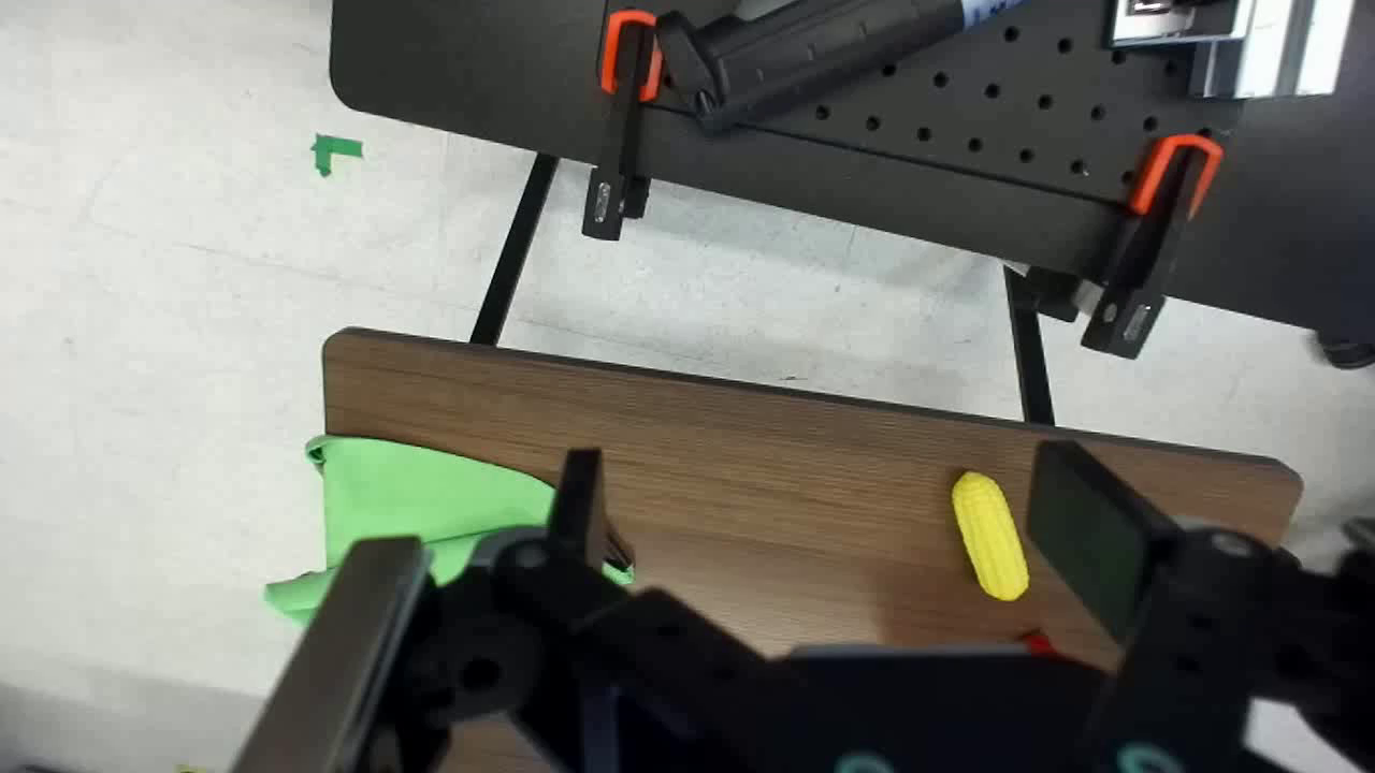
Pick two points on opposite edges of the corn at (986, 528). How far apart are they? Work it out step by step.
Real size ≈ 9.2 cm
Edge pixels: (968, 470), (1010, 601)
Apparent size = √((1010 - 968)² + (601 - 470)²) = 138 px
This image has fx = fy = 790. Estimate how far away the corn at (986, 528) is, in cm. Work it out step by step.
Depth = focal length × real size / apparent size = 790 × 9.2 / 138 = 52.7 cm
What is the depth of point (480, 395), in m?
0.530
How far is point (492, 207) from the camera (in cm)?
127.2
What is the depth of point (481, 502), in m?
0.554
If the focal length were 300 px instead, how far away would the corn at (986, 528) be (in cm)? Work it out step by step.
Depth = focal length × real size / apparent size = 300 × 9.2 / 138 = 20.0 cm
